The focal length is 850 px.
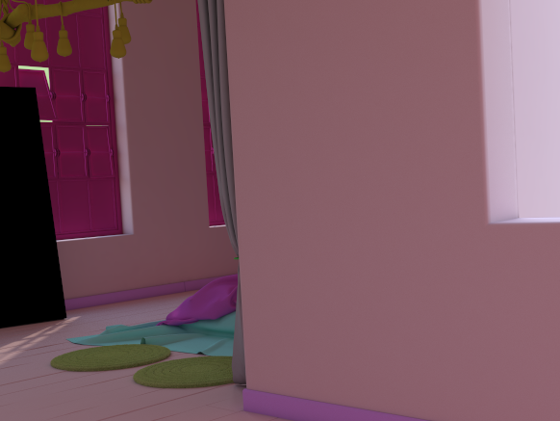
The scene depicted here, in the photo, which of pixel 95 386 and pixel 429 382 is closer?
pixel 429 382

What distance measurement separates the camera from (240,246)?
424cm

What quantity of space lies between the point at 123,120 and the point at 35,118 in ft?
4.18

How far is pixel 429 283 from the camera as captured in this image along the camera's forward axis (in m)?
3.47

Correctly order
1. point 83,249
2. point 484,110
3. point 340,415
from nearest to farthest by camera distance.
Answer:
point 484,110 → point 340,415 → point 83,249

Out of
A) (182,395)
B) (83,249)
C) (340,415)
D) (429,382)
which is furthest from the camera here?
(83,249)

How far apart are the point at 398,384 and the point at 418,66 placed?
1.33 m

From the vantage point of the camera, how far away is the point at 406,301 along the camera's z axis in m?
3.55

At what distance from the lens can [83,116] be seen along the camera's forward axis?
912 cm

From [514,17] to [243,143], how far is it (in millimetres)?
1387

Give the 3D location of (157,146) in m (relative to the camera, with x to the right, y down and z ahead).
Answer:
(-1.36, -0.70, 9.56)

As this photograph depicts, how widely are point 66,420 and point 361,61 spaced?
230 centimetres

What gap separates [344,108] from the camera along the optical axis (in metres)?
3.73

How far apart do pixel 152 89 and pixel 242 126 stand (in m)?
5.57

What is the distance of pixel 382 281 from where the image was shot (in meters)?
3.64

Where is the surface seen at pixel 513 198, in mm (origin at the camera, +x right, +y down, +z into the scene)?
(938, -46, 3412)

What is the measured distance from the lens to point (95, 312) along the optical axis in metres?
8.37

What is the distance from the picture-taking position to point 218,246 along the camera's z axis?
10.2 metres

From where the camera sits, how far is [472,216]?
331 centimetres

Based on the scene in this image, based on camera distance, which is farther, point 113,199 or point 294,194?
point 113,199

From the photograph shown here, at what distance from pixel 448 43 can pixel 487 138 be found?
404 mm

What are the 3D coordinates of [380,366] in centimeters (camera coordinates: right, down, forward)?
(44, 68, 367)

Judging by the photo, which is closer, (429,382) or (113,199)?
(429,382)
